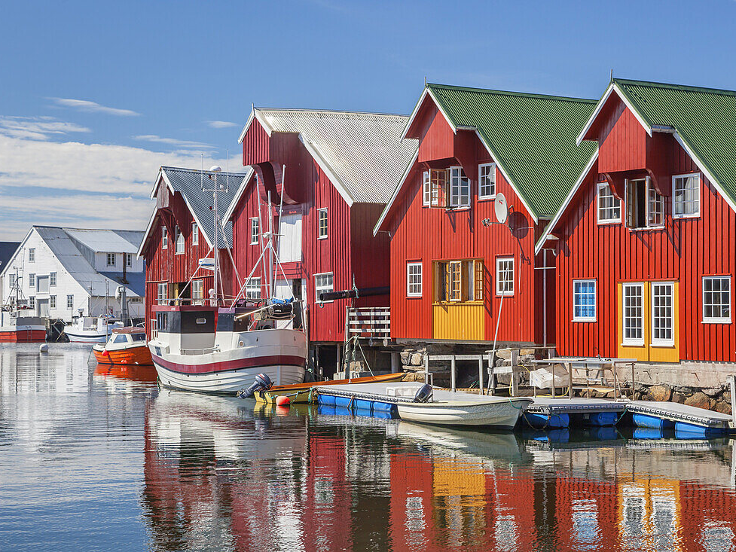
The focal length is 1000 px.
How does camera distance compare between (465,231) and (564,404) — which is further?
(465,231)

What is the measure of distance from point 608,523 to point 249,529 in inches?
239

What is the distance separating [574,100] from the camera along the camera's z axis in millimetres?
40072

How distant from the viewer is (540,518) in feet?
56.7

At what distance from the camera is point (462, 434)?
91.9 feet

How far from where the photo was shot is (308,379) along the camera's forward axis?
138ft

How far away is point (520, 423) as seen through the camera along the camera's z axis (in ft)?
93.6

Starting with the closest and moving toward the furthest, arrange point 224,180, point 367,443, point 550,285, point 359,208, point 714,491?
point 714,491 → point 367,443 → point 550,285 → point 359,208 → point 224,180

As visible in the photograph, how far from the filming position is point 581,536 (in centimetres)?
1606

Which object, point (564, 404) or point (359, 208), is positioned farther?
point (359, 208)

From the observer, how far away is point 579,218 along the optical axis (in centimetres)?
3214

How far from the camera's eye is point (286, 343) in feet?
129

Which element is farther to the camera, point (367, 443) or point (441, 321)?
point (441, 321)

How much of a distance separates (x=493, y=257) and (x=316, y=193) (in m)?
12.0

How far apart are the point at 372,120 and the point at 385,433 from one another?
80.6ft

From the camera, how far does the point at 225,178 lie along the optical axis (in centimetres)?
6278

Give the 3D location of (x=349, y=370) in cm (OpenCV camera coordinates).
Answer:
(-75, 392, 4116)

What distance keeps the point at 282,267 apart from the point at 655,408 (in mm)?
23621

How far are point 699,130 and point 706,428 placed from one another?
975 centimetres

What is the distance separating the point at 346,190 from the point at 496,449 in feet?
63.8

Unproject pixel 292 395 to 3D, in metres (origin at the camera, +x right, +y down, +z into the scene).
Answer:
(-2.77, 4.40, 36.64)

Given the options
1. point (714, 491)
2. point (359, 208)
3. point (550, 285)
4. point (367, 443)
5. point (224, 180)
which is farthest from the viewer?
point (224, 180)

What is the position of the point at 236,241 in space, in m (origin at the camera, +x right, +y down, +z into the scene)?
(-6.69, -1.77, 50.92)
